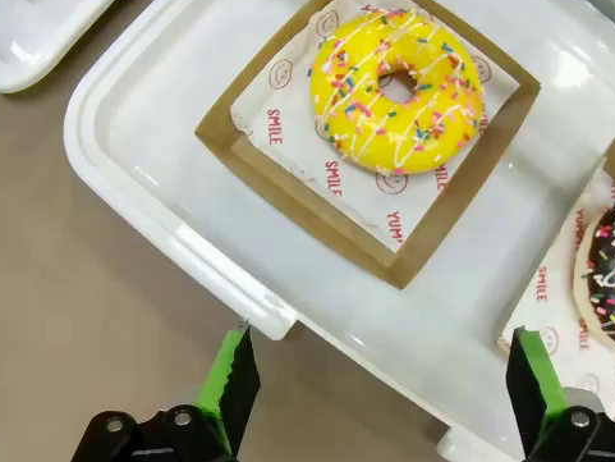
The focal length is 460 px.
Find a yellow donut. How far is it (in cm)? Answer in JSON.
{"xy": [388, 136], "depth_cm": 22.5}
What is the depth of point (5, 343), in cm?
22.0
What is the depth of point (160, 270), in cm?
24.0
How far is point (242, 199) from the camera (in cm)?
24.1
